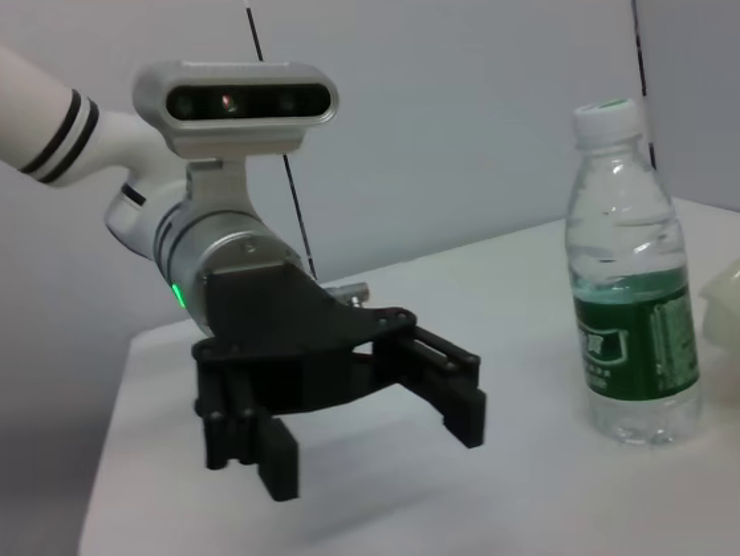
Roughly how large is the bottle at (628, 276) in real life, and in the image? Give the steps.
Actual size ≈ 17.7 cm
Edges: (608, 102), (648, 443)
Apparent size = sqrt((648 - 608)^2 + (443 - 102)^2) = 343 px
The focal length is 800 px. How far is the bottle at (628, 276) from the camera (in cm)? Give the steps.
Distance from the camera = focal length * actual size / apparent size = 800 * 17.7 / 343 = 41.3 cm
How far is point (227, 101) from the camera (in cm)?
36.0
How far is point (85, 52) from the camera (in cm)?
77.4
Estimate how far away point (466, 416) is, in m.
0.310
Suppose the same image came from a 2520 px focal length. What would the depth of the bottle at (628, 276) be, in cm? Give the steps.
Distance from the camera = focal length * actual size / apparent size = 2520 * 17.7 / 343 = 130.0 cm
